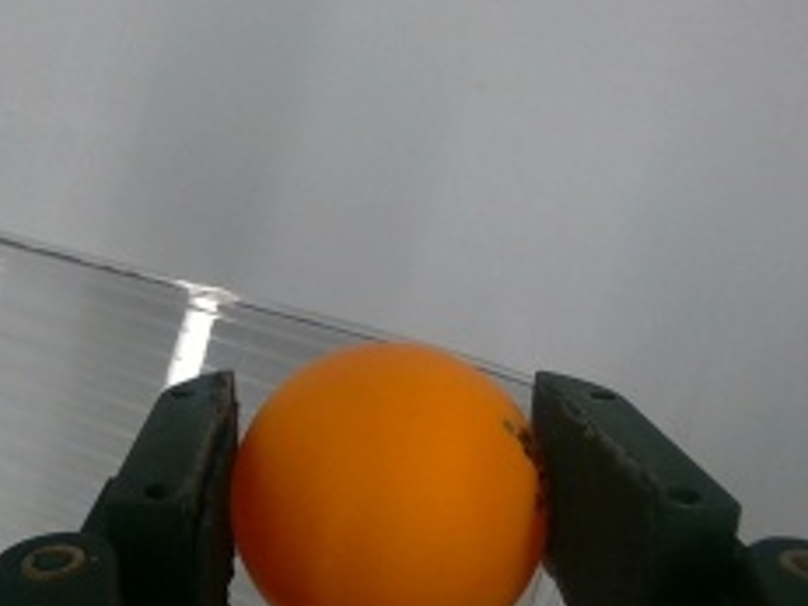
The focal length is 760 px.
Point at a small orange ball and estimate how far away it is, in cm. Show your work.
Pixel: (386, 502)
Edges: (232, 502), (540, 502)
Size in pixels = 540 - 232 = 308 px
Real size: about 3.3 cm
Depth = focal length * real size / size in pixels = 760 * 3.3 / 308 = 8.1 cm
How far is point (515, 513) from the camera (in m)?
0.078
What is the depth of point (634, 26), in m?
0.238
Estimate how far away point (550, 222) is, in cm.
24.5
